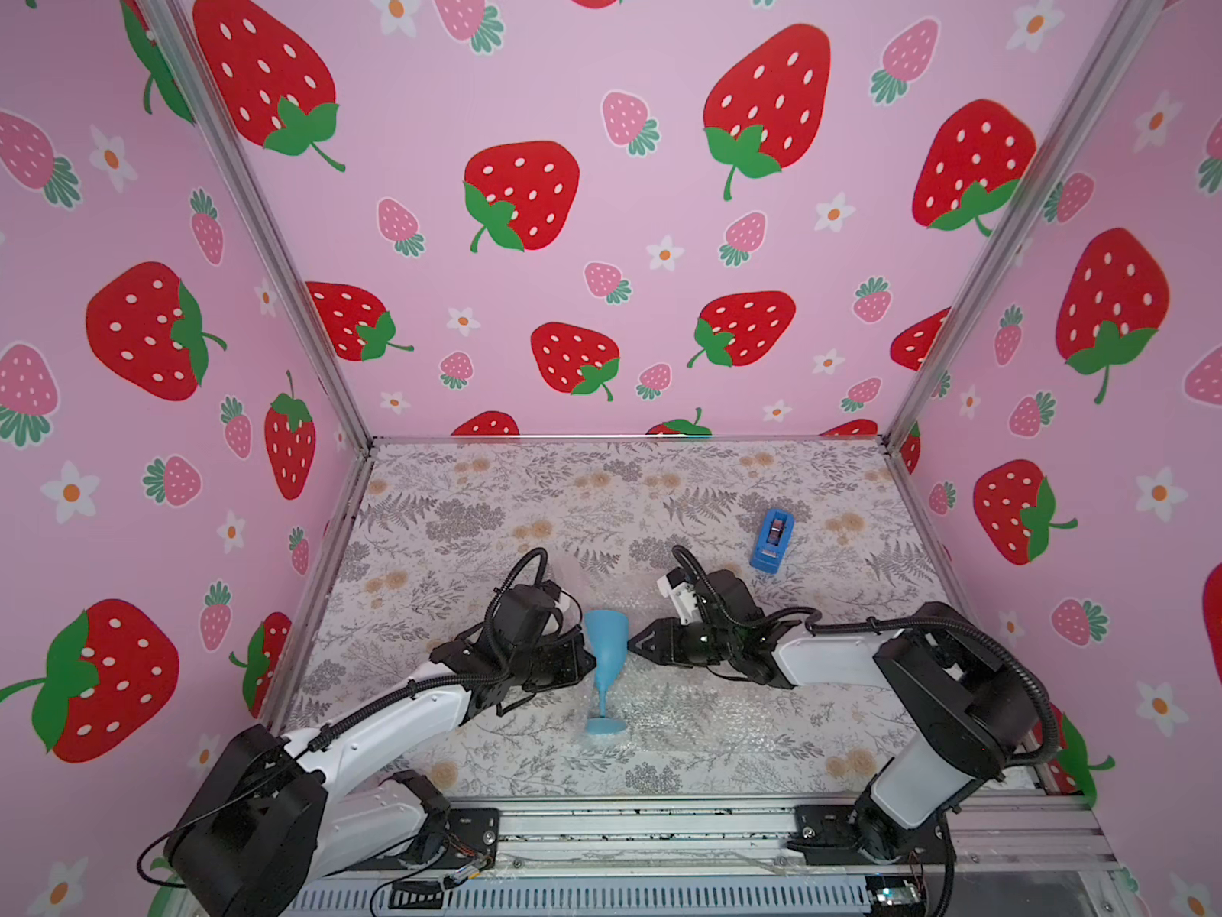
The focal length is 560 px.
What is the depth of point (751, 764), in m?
0.819
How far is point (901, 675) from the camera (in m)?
0.485
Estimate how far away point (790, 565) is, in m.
1.040
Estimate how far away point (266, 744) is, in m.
0.445
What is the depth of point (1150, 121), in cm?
69.2
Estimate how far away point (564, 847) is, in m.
0.754
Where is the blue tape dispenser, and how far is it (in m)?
(774, 533), 1.026 m
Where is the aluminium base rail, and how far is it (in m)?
(554, 857), 0.745 m
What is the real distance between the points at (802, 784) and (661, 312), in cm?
81.5
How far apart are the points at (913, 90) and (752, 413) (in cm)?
60.3
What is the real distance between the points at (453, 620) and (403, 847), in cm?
39.2
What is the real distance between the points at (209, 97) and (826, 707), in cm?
124.2
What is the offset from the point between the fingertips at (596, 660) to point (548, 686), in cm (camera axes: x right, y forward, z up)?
-6.4, -7.6, -1.3
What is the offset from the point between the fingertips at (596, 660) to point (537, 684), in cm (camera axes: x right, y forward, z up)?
-7.6, -10.8, 0.1
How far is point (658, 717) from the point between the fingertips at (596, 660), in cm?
13.5
